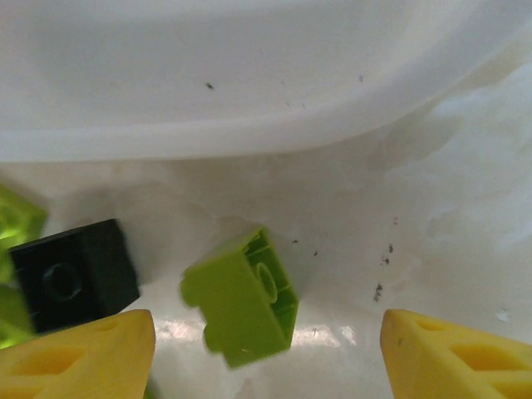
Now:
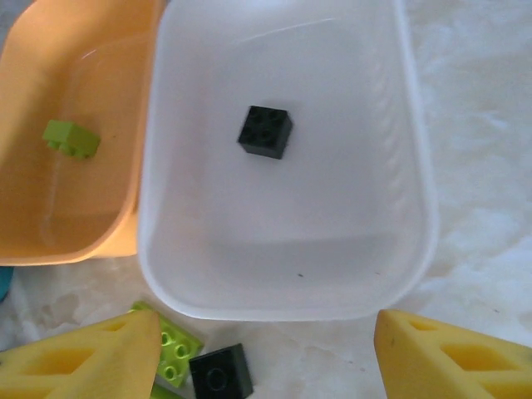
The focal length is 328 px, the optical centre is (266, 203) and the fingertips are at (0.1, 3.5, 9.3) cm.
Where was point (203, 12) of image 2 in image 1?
out of view
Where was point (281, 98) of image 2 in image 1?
out of view
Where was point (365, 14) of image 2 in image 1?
out of view
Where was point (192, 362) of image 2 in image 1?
[16, 253]
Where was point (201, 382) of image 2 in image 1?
[36, 288]
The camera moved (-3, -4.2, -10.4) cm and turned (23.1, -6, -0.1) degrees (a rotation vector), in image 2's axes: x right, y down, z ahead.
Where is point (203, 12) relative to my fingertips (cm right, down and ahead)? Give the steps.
Match in image 1: out of view, so can't triangulate
Estimated depth ≈ 25.5 cm
Right of the camera ≈ -4.9 cm
Down from the camera ≈ -15.0 cm
From the fingertips = (right, down, depth) − fingertips = (-4.9, -15.0, 25.5) − (0.1, 3.5, 9.3) = (-5.0, -18.5, 16.2) cm
If I closed now, would that point be between the fingertips? no
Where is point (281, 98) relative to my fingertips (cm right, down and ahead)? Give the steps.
Match in image 1: out of view, so can't triangulate
Estimated depth ≈ 26.4 cm
Right of the camera = (x − centre x) × depth / focal length = (281 − 266) × 26.4 / 328 = 1.2 cm
Down from the camera = (y − centre y) × depth / focal length = (98 − 203) × 26.4 / 328 = -8.5 cm
From the fingertips = (right, down, depth) − fingertips = (1.2, -8.5, 26.4) − (0.1, 3.5, 9.3) = (1.1, -12.0, 17.1) cm
If I closed now, would that point be between the fingertips? no
